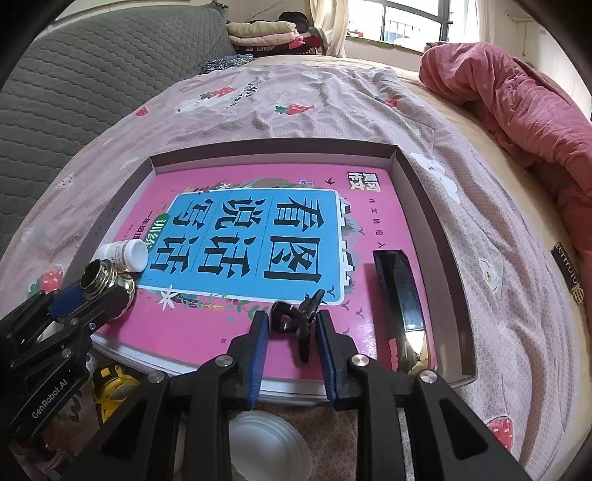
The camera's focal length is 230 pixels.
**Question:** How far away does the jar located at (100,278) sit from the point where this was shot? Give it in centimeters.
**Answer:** 11.9 cm

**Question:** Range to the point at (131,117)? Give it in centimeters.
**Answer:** 43.4 cm

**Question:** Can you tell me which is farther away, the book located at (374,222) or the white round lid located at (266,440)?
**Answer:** the book

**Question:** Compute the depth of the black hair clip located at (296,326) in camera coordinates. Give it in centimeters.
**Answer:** 11.8 cm

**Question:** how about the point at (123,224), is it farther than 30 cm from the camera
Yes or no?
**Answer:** no

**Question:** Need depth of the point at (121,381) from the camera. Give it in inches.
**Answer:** 3.8 in

